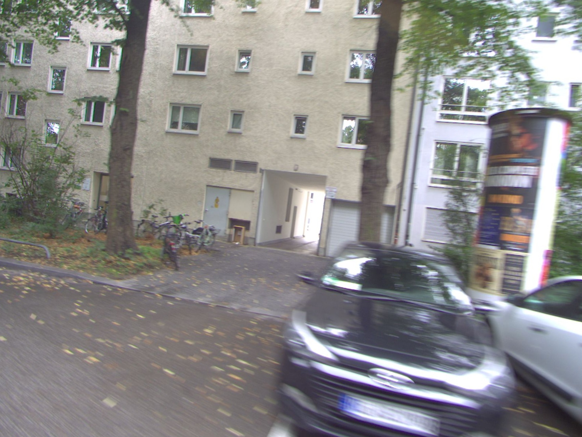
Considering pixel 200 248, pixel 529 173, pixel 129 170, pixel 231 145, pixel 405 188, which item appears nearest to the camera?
pixel 529 173

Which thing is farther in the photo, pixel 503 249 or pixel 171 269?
pixel 171 269

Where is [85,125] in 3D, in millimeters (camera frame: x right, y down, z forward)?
(-10743, -4655, 19049)

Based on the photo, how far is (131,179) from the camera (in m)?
8.89

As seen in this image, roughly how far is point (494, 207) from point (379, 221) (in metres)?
2.28

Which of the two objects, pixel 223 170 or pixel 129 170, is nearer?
pixel 129 170

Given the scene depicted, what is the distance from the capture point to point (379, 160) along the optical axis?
23.9 feet

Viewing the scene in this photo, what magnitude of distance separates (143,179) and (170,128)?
280 cm

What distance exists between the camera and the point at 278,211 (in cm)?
1952

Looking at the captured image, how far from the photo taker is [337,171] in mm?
15897

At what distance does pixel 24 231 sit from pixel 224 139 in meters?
9.02

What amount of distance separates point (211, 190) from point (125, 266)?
31.3 feet

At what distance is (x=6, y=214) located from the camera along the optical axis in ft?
44.1

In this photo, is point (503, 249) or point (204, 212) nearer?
point (503, 249)

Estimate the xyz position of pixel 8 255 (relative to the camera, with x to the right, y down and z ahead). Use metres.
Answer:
(-6.20, 0.79, 7.96)

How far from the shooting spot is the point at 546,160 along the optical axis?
21.7 ft

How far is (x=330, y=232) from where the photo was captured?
640 inches

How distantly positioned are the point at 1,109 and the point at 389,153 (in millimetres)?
22406

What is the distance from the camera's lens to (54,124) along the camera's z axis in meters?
20.9

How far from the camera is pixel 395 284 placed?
16.9 feet

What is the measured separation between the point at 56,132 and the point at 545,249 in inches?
940

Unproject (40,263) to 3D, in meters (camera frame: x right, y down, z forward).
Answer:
(-5.30, 0.92, 7.66)

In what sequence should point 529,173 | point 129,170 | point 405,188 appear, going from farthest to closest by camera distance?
point 405,188 > point 129,170 > point 529,173
